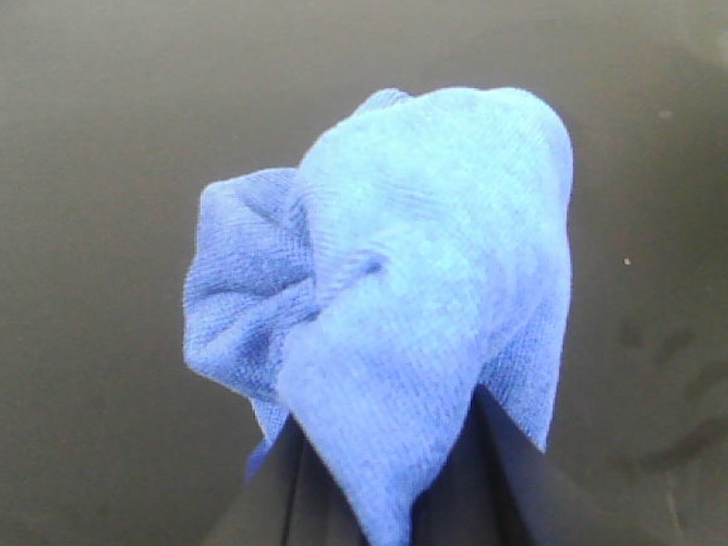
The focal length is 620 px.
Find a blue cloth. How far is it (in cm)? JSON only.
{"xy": [376, 279], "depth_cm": 9.4}
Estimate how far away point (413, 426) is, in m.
0.09
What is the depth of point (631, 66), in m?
0.59
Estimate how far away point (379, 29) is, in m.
0.62
